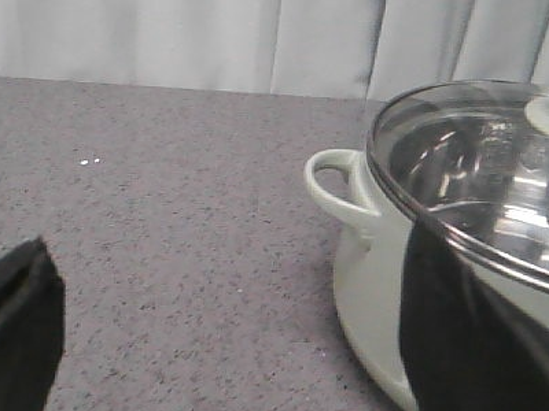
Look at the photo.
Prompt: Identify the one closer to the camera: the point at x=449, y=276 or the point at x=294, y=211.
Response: the point at x=449, y=276

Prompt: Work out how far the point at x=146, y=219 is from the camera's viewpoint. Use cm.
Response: approximately 55.1cm

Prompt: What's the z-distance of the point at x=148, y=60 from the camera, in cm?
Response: approximately 75.3cm

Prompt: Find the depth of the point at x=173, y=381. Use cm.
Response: approximately 41.8cm

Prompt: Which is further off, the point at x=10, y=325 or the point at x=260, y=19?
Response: the point at x=260, y=19

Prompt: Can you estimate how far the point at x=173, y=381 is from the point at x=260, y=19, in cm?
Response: approximately 44.3cm

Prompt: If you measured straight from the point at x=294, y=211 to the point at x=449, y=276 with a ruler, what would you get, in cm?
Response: approximately 47.9cm

